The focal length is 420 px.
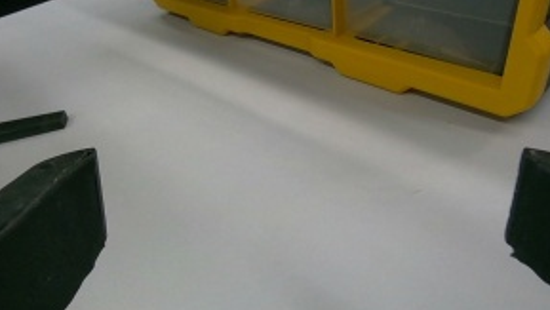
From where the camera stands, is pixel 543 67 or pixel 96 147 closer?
pixel 543 67

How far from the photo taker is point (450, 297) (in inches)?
6.42

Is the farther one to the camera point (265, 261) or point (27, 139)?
point (27, 139)

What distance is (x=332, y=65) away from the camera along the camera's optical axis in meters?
0.32

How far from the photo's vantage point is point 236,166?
0.24m

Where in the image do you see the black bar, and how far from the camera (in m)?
(23, 130), 0.294 m

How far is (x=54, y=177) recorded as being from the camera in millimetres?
71

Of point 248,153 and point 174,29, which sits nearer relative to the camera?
point 248,153

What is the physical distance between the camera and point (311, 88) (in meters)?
0.29

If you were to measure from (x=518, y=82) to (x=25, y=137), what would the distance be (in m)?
0.32

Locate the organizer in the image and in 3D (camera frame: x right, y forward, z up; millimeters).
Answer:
(425, 78), at (91, 249, 46)

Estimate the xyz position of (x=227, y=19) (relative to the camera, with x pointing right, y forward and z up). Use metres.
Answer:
(-0.043, 0.371, 0.123)

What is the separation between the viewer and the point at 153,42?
0.40m

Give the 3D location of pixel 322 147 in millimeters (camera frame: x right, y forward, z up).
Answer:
(28, 244, 5)

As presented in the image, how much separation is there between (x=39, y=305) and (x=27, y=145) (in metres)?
0.26

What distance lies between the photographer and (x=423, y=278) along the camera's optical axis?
0.560 ft

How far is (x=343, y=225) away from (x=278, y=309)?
5.1 centimetres

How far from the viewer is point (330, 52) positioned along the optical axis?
0.972ft

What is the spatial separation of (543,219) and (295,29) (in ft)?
0.86
